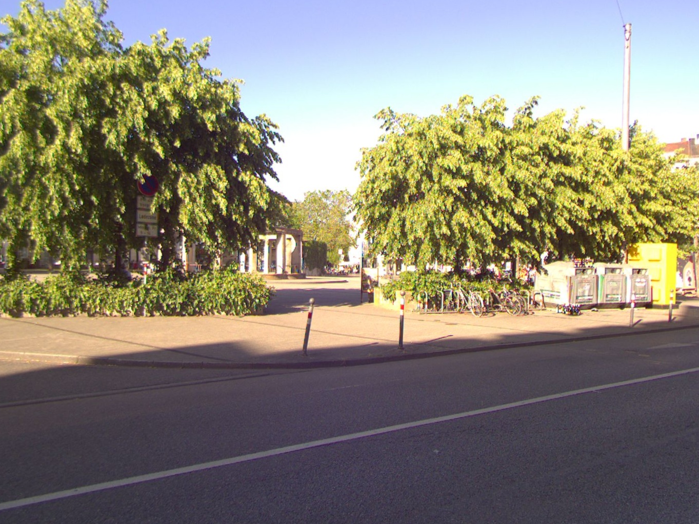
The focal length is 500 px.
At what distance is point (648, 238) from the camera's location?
21220 millimetres

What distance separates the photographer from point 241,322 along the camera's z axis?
12.2m

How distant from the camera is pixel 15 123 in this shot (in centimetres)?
1106

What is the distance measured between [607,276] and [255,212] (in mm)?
12460

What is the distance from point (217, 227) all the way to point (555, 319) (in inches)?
383

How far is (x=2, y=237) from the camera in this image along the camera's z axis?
38.1ft

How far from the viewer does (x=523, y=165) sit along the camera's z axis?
16655 millimetres

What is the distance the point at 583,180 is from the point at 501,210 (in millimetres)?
4761

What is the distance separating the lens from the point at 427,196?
15606 millimetres

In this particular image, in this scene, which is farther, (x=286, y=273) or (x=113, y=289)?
(x=286, y=273)

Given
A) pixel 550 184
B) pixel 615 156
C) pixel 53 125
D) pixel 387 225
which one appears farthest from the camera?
pixel 615 156

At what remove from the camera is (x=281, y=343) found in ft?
31.0

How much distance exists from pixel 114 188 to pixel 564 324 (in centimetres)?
1192

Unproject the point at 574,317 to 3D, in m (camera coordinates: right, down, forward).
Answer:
(6.48, 1.53, 14.82)

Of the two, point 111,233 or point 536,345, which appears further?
point 111,233

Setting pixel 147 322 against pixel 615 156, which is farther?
pixel 615 156

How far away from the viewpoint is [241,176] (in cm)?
1404

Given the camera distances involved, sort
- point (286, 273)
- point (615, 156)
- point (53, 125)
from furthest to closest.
point (286, 273)
point (615, 156)
point (53, 125)

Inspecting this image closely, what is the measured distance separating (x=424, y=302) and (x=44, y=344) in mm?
10318

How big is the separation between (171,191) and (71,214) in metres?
2.51

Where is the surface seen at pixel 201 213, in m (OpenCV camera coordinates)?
(-3.82, -1.21, 12.90)

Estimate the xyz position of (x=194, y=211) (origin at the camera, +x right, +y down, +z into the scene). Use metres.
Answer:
(-4.03, -1.27, 13.00)

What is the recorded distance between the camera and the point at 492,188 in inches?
626
